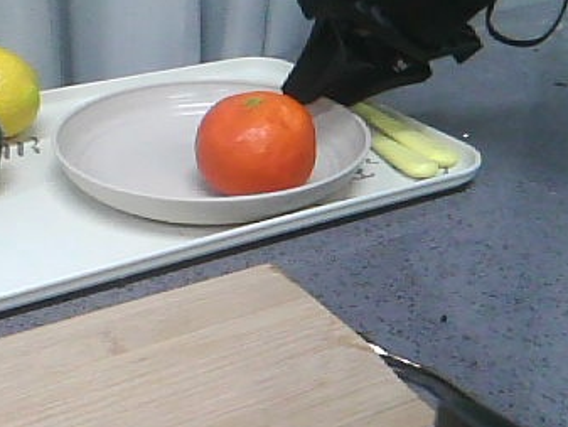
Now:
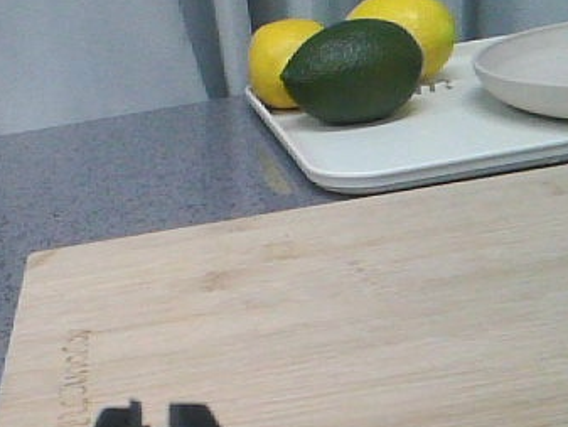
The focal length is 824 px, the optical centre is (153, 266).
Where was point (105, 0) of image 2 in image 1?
out of view
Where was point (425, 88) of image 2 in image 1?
[14, 149]
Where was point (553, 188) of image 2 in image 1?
[112, 341]
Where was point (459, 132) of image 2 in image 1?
[40, 225]
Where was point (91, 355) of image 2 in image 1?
out of view
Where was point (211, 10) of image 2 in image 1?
out of view
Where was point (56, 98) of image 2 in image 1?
out of view
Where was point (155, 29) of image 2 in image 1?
out of view
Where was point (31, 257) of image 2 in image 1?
out of view
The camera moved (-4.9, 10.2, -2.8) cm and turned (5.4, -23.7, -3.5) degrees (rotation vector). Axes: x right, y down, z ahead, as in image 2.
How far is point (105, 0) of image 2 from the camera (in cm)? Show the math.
In image 1: out of view, so can't triangulate
Depth by eye: about 64.1 cm
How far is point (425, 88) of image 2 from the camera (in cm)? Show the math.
In image 1: (14, 149)
Lens distortion: small
Without the rotation = (14, 149) rotated by (-5.4, 23.7, 3.5) degrees = (365, 229)
Parallax in y = 229 - 88 = 141 px
Pixels from centre = 229 - 266 = -37 px
Depth = (focal length * move down - pixels from centre * move ahead) / parallax = (824 * 10.2 - (-37) * (-2.8)) / 141 = (8404.8 - 103.6) / 141 = 8301.2 / 141 = 58.9 cm
